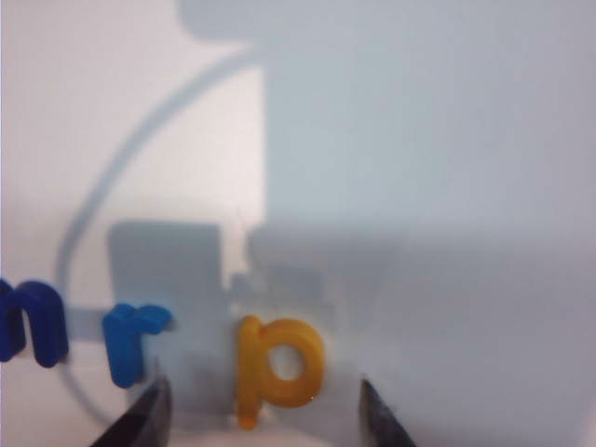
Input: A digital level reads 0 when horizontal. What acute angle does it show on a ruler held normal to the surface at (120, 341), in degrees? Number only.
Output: 85
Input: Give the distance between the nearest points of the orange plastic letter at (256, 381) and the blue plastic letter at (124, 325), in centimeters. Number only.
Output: 1.9
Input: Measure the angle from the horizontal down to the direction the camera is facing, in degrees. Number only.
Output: 70
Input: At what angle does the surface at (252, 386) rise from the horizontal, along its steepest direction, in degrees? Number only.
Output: 3
